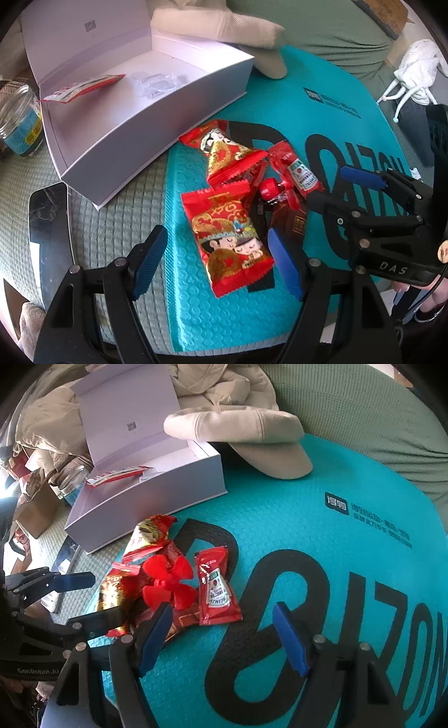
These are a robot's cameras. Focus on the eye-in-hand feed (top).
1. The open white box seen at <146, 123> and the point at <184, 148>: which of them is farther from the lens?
The point at <184, 148>
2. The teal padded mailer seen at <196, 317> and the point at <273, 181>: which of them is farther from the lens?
The point at <273, 181>
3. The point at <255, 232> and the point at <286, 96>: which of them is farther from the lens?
The point at <286, 96>
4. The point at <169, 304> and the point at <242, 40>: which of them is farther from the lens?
The point at <242, 40>
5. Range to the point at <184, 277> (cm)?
Approx. 11.3 centimetres
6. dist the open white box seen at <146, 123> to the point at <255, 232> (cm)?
Approx. 11.0 centimetres
